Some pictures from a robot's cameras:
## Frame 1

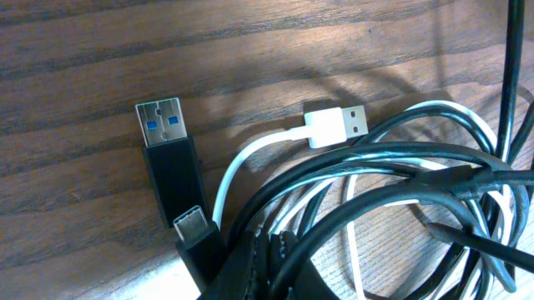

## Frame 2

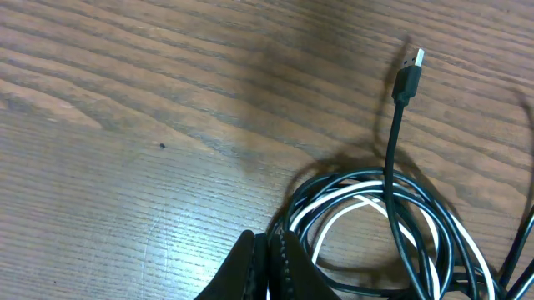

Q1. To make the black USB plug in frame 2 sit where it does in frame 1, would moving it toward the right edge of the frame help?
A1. no

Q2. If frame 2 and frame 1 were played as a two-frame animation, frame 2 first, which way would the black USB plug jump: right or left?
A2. left

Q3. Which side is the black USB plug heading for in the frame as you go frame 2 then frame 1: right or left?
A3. left

